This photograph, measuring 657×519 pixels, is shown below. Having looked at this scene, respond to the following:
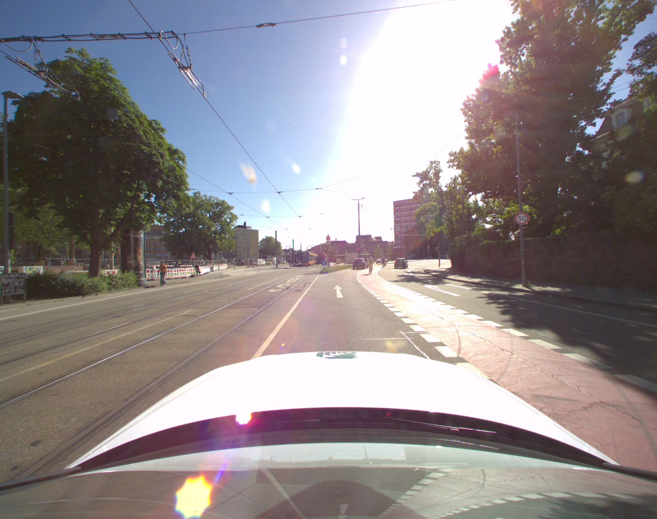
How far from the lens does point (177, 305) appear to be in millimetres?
8822

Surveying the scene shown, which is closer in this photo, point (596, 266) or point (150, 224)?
point (596, 266)

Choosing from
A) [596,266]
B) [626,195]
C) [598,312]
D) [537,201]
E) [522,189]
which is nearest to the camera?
[598,312]

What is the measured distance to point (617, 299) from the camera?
26.2 feet

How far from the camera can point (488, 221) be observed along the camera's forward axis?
31.8m

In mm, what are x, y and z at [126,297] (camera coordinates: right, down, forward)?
(-9677, 1835, 11524)

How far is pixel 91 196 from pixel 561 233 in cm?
2567

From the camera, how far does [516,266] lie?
15.6 meters

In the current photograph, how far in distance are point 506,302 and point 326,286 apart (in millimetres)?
8209

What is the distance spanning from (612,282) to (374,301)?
1027 centimetres

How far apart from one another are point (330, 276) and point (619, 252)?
16823 millimetres

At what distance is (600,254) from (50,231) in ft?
149

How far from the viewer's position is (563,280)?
12480mm

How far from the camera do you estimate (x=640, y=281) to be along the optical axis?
933cm

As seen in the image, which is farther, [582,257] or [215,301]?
[582,257]

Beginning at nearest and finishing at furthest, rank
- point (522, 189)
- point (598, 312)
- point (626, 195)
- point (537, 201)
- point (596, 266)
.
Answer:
point (598, 312) < point (626, 195) < point (596, 266) < point (522, 189) < point (537, 201)

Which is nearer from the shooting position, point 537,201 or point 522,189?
point 522,189

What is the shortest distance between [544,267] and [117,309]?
19.8m

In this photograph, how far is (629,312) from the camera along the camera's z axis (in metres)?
6.72

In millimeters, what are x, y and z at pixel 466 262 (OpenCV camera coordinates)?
(12044, 399, 22244)

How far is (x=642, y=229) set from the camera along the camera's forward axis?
864 centimetres

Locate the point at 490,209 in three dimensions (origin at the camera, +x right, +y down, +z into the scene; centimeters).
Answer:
(2068, -632, 3238)

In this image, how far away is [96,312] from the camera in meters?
7.96
